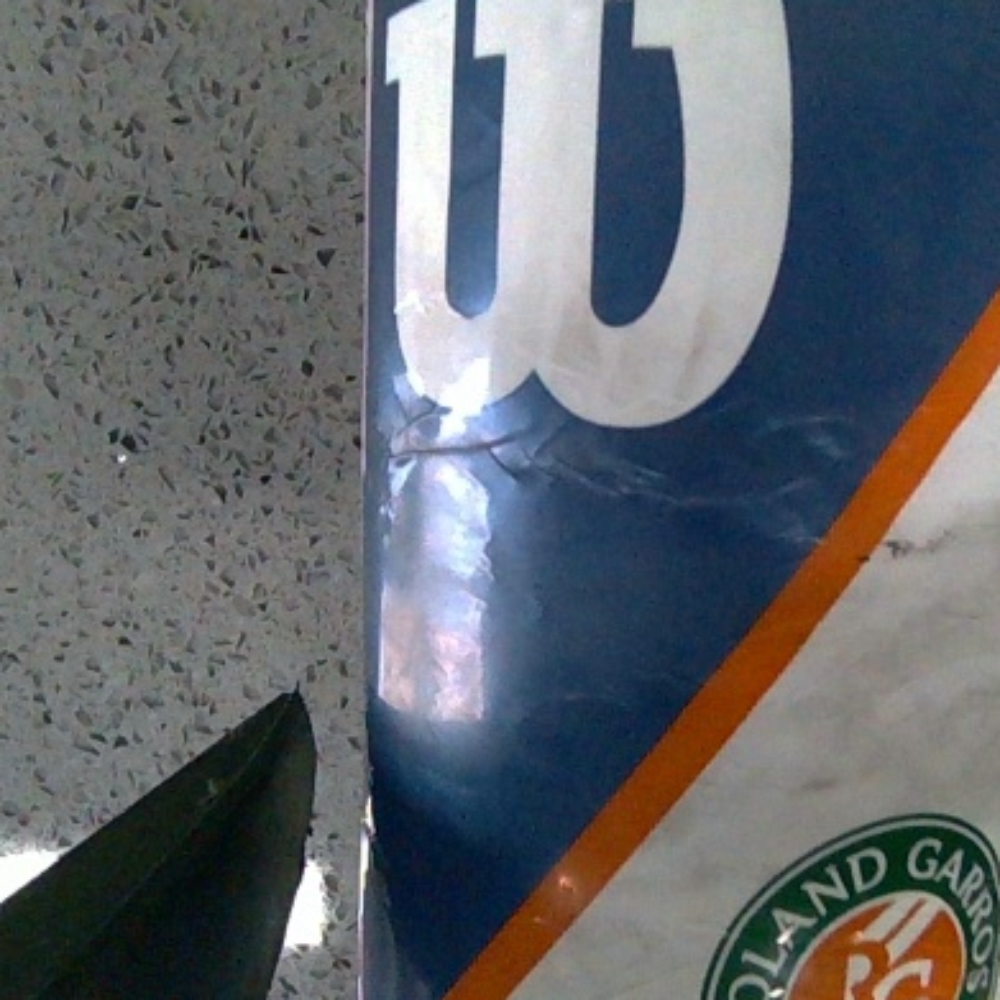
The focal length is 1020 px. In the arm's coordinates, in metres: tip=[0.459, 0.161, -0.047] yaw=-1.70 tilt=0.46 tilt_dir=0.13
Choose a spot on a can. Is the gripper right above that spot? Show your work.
Can: at (755, 162)
Going straight down, the gripper lands at: (715, 729)
Gap right in the image ≈ 0.003 m
Gap up in the image ≈ 0.047 m
Image right, in the arm's axes = (cos(yaw), sin(yaw)) = (cos(-1.70), sin(-1.70)) = (-0.129, -0.992)
Image up, in the arm's axes = (-sin(yaw), cos(yaw)) = (0.992, -0.129)
Move = gap right * image right + gap up * image up = 0.003 * (-0.129, -0.992) + 0.047 * (0.992, -0.129) = (0.046, -0.009) m
Target = tip + move = (0.459, 0.161) + (0.046, -0.009) = (0.505, 0.152) m
Distance to move = sqrt(0.046^2 + (-0.009)^2) = 0.047 m
Lined up (within 0.02 m)? 0.047 >= 0.02, so no
